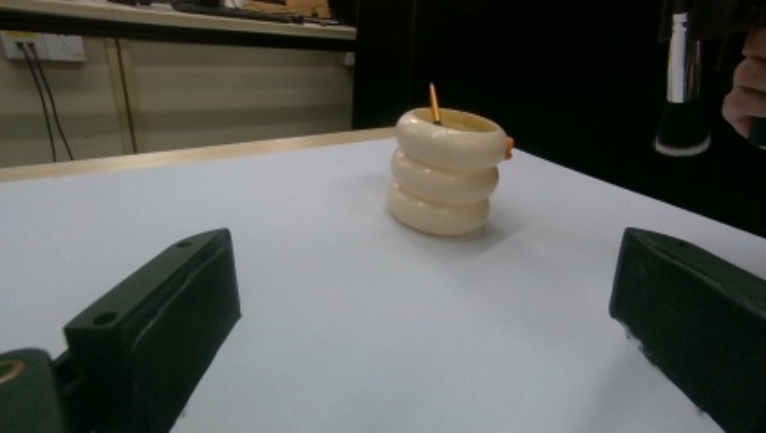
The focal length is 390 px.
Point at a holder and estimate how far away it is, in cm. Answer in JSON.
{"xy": [445, 170], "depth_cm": 33.3}
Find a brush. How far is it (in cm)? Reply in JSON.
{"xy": [683, 85], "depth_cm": 20.1}
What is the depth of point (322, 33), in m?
1.313
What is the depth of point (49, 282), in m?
0.244
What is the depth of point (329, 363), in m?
0.220
